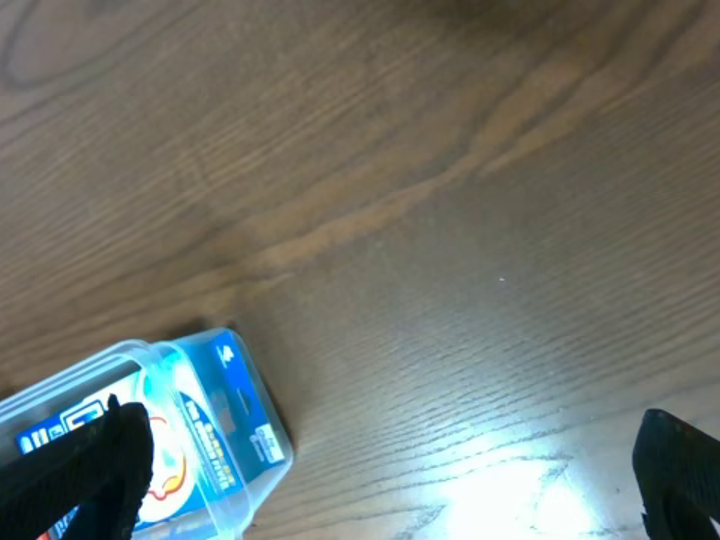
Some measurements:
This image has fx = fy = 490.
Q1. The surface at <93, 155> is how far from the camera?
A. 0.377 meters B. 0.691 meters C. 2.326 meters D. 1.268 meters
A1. A.

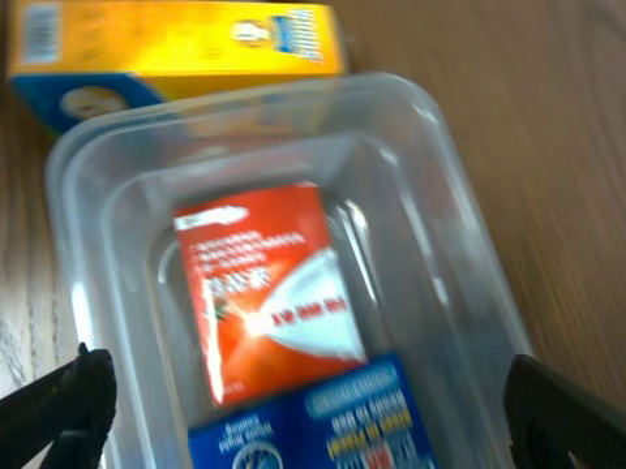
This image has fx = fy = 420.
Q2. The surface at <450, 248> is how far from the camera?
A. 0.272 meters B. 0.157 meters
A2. B.

